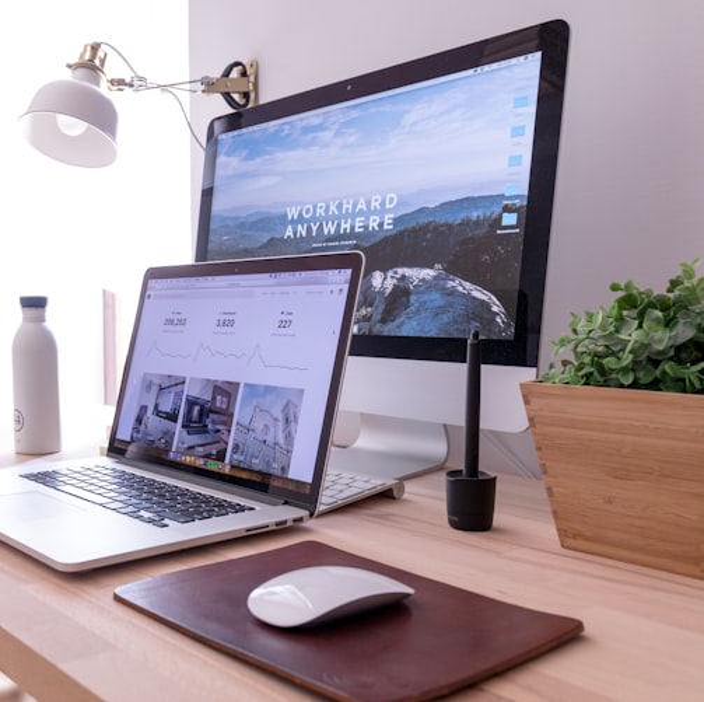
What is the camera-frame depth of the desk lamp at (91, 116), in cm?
125.7
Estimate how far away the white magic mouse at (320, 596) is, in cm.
47.1
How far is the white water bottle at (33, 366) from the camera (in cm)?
109.1
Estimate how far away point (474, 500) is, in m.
0.721
